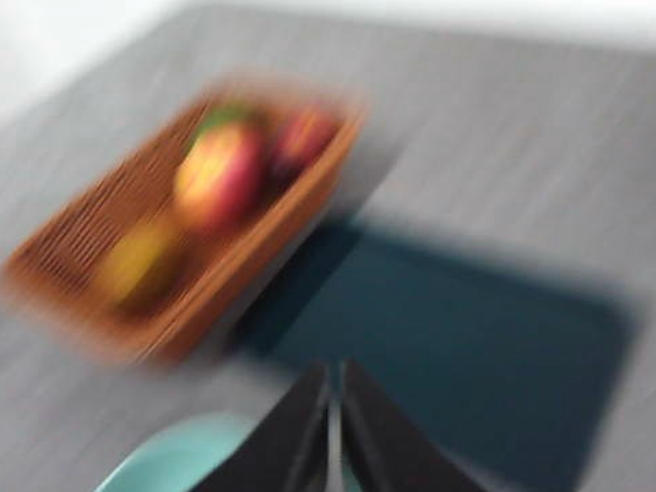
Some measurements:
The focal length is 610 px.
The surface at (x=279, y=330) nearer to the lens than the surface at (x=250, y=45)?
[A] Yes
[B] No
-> A
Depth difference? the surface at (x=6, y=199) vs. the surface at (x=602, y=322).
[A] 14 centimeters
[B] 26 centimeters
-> B
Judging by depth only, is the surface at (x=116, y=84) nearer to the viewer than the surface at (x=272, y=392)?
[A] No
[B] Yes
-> A
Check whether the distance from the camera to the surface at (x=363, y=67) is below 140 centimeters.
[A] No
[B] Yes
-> B
